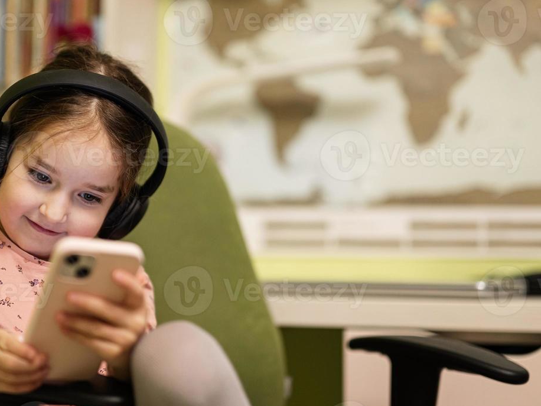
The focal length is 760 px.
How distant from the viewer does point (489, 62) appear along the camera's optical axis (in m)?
1.62

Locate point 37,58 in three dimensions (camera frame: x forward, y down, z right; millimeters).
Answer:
(1524, -297, -479)

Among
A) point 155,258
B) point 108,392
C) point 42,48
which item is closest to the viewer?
point 108,392

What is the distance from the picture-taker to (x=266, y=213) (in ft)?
5.54

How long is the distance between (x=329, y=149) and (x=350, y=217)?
0.16 m

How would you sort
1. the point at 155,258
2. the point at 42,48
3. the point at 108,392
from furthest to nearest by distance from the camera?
1. the point at 42,48
2. the point at 155,258
3. the point at 108,392

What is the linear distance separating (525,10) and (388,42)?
0.94 feet

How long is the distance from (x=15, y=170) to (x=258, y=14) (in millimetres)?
1044

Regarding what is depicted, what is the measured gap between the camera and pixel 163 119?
1.26 meters

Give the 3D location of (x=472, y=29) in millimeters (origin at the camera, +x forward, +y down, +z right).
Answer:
(1626, -370, 429)

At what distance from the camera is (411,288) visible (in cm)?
127

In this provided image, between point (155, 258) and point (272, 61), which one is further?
point (272, 61)

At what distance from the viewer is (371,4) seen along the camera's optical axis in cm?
167

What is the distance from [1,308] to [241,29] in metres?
1.09

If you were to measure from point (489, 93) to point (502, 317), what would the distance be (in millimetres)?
637

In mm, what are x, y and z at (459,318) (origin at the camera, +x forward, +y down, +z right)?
(1152, 172, 281)

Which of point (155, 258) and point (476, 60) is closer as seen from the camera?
point (155, 258)

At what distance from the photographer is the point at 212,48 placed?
173 cm

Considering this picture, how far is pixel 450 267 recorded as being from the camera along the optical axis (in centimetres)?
162

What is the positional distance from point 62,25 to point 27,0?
0.32ft

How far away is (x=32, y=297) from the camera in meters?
0.79

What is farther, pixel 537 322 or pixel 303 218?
pixel 303 218

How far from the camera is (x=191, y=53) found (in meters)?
1.74
